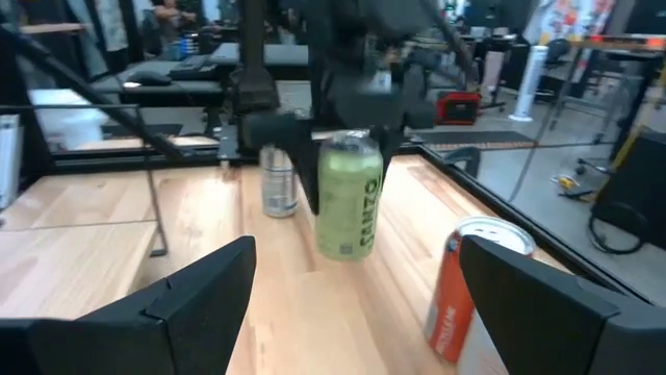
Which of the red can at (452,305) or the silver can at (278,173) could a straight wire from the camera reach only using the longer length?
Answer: the silver can
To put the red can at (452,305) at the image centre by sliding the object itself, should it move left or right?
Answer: left
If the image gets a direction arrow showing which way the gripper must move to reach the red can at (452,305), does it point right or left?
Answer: right
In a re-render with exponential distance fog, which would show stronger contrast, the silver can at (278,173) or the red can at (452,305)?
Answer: the red can
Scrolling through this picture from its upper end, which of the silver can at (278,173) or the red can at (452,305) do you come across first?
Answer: the silver can
